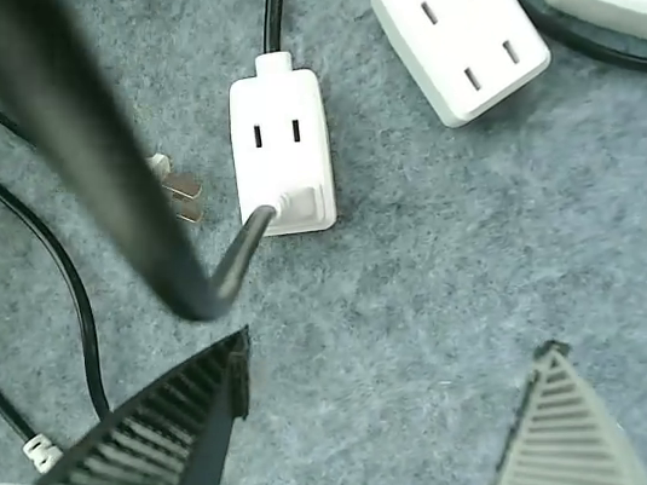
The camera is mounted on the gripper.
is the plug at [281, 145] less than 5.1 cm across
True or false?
true
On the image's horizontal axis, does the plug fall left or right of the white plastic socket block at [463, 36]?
left
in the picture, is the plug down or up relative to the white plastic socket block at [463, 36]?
down
